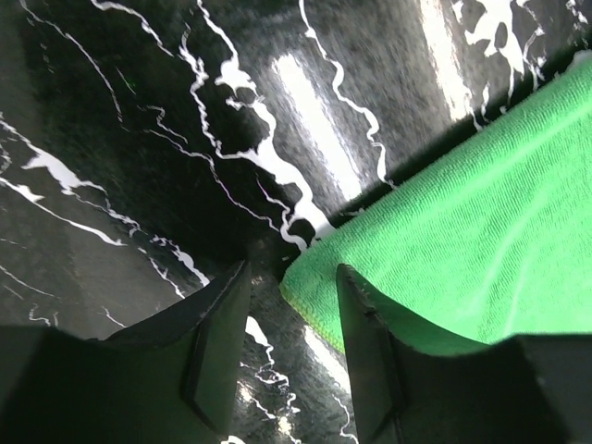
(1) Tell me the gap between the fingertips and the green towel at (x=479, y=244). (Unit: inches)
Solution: 3.4 inches.
